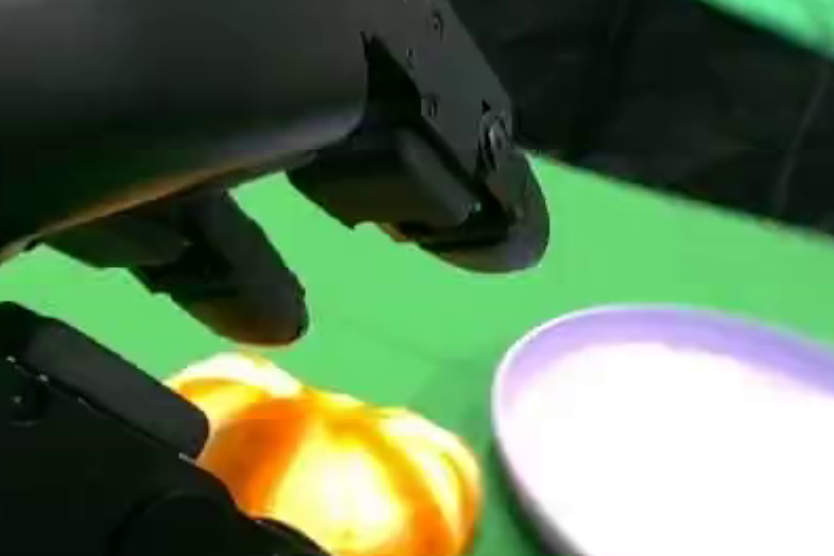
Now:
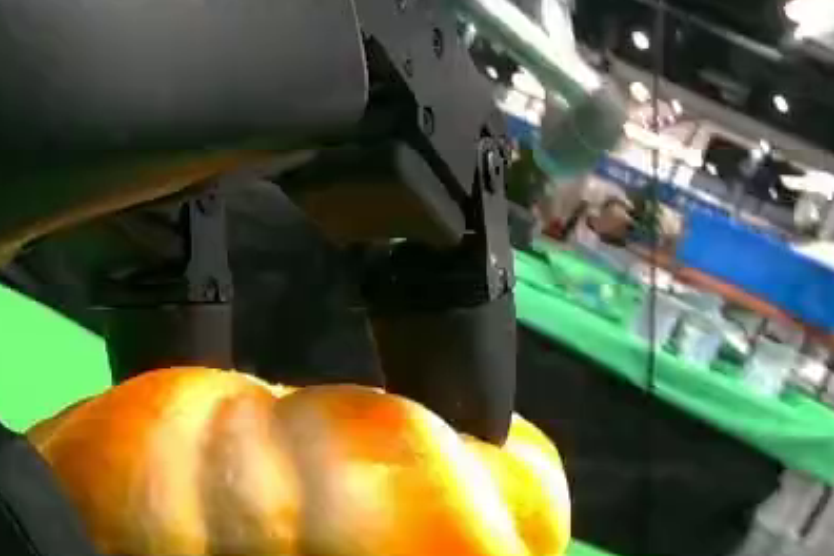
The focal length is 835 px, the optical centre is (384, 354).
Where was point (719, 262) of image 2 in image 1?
out of view
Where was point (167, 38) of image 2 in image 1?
moved
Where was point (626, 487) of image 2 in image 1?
out of view
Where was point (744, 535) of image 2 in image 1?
out of view
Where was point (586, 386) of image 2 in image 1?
out of view
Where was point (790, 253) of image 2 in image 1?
out of view
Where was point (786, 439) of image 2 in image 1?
out of view
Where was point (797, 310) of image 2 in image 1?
out of view
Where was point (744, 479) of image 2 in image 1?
out of view
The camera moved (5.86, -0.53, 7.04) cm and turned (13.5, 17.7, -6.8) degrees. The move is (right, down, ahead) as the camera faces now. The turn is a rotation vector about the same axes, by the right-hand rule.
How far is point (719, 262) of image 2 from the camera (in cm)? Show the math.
Same point in image 1: out of view, so can't triangulate
Depth ≈ 101.4 cm
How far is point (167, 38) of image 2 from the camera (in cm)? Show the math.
Same point in image 1: it moved, so can't triangulate
Depth ≈ 6.9 cm
